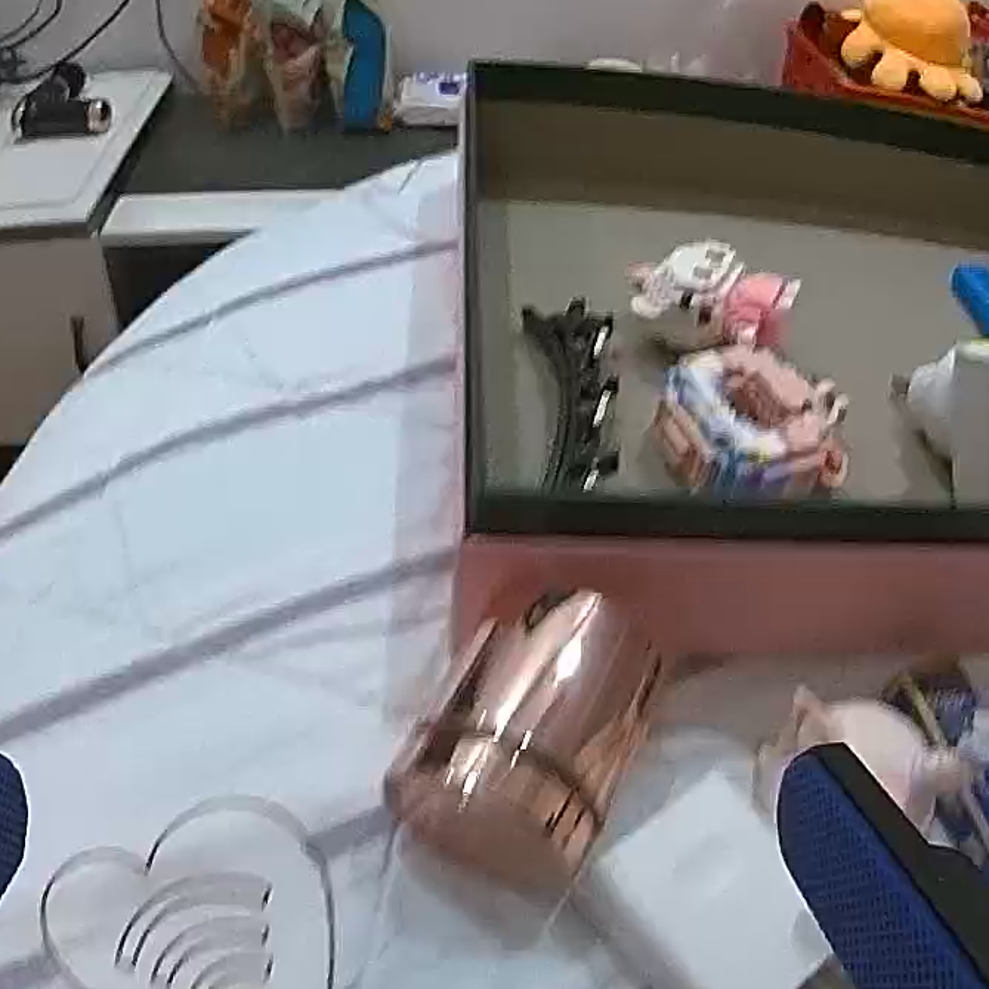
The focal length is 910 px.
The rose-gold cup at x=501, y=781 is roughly 1.6 inches across.
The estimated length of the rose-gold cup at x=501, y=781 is 2.6 inches.
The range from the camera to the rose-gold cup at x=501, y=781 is 6.5 inches.
